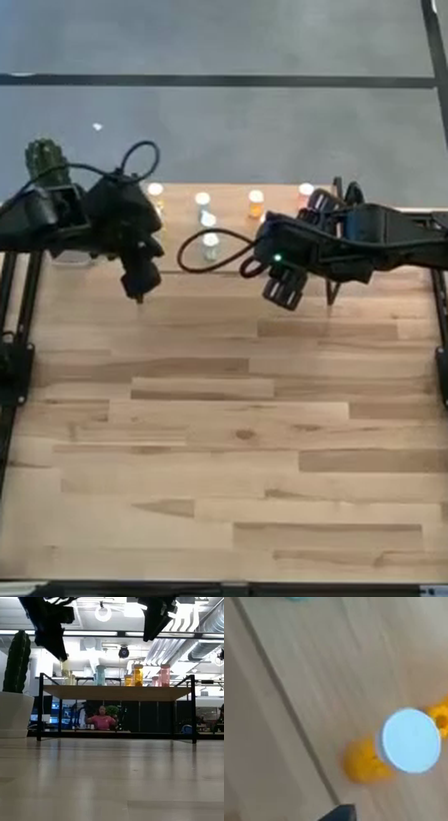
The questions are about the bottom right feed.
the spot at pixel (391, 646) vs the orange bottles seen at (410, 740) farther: the spot at pixel (391, 646)
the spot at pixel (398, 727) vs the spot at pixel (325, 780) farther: the spot at pixel (325, 780)
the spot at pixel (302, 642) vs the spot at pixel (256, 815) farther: the spot at pixel (256, 815)
